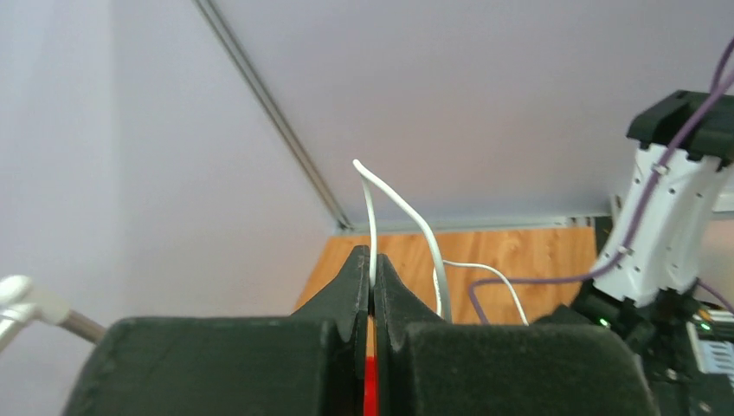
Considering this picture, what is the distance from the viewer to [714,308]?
61.0 cm

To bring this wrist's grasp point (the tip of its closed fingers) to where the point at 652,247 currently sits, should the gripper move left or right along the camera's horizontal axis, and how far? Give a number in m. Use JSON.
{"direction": "right", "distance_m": 0.309}

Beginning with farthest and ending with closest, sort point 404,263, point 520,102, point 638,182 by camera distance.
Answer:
point 404,263 > point 520,102 > point 638,182

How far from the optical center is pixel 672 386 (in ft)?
1.823

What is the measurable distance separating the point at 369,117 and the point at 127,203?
0.525 metres

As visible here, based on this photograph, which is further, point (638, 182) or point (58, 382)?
point (58, 382)

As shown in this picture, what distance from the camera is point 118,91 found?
0.635 metres

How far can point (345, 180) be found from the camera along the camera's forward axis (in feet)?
3.495

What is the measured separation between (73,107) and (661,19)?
93.6 centimetres

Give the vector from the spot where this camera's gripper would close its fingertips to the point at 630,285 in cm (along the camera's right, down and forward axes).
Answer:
(29.8, 6.7, 27.9)

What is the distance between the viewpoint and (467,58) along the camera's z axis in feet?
2.353

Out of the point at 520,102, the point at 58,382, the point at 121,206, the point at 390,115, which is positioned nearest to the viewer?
the point at 58,382

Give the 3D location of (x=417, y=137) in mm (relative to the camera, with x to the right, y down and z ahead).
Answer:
(104, -176, 885)

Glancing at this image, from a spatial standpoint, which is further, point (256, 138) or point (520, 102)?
point (256, 138)

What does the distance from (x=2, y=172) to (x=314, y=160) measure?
0.644 meters

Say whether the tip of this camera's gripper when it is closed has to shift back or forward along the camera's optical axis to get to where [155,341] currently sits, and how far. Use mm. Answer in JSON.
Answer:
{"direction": "back", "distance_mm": 116}

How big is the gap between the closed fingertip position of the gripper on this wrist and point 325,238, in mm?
996

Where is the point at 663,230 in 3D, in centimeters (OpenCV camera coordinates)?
(31.6, 2.1, 40.2)

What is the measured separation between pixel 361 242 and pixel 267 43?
55.9cm

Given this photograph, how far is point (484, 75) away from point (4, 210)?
31.49 inches

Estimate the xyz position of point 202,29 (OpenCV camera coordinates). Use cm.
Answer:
(-36.6, -38.8, 79.0)

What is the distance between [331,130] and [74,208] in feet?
1.813

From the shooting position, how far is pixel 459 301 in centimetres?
80.8

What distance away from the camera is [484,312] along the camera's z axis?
767 mm

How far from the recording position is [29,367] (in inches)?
20.24

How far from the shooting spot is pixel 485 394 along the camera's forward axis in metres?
0.031

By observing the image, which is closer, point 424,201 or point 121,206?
point 121,206
